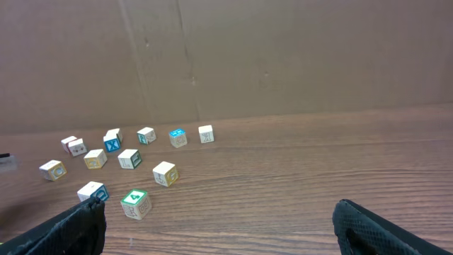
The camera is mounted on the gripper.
In the photo, the white block located at [165, 173] is found to the left of the gripper.
In this image, the white teal-sided wooden cube located at [136, 202] sits on the gripper's left.
Counting only the direction the gripper points, the white teal-sided wooden cube located at [136, 202] is ahead of the jaw tips by 18.6 cm.
The gripper's remaining advance to be level with the white block located at [165, 173] is 25.4 cm.
